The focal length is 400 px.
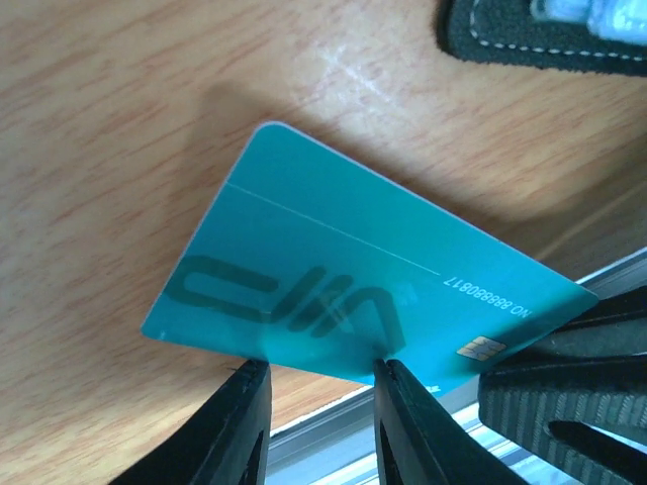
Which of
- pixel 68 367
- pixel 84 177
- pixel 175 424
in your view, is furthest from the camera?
pixel 175 424

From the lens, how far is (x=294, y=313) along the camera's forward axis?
8.2 centimetres

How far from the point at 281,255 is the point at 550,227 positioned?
0.067 m

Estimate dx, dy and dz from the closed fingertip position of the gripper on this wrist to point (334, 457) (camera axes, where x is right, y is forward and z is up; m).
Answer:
(0.004, 0.047, -0.045)

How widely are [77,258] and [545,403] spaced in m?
0.097

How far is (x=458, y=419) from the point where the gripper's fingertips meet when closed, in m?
0.075

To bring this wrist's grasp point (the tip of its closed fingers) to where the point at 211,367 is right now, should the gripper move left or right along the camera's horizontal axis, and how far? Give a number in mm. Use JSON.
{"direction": "left", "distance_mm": 25}

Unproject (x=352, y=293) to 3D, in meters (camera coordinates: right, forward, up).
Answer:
(0.007, 0.081, -0.011)

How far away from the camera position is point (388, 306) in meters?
0.085

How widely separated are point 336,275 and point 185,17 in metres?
0.049

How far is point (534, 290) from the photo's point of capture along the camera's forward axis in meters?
0.087

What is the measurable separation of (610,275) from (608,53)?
107mm

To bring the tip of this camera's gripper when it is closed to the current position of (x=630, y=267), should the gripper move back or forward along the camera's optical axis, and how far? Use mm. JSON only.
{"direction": "forward", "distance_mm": 46}

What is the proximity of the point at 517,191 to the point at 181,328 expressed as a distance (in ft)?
0.250

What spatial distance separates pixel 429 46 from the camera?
0.200ft

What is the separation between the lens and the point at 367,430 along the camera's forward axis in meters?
0.143

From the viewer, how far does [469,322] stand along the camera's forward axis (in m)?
0.092

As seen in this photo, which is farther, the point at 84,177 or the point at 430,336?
the point at 430,336

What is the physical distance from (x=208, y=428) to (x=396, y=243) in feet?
0.147

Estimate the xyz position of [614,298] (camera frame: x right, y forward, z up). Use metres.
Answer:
(0.072, 0.097, -0.015)

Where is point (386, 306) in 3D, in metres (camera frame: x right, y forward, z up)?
(0.014, 0.085, -0.014)

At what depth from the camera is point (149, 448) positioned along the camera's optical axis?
10.2cm

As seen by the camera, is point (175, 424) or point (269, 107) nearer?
point (269, 107)

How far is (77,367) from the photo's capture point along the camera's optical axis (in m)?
0.079

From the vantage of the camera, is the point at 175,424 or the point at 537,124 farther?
the point at 175,424

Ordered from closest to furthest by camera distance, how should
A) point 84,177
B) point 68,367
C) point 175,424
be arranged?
point 84,177 < point 68,367 < point 175,424

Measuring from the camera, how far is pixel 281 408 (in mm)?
108
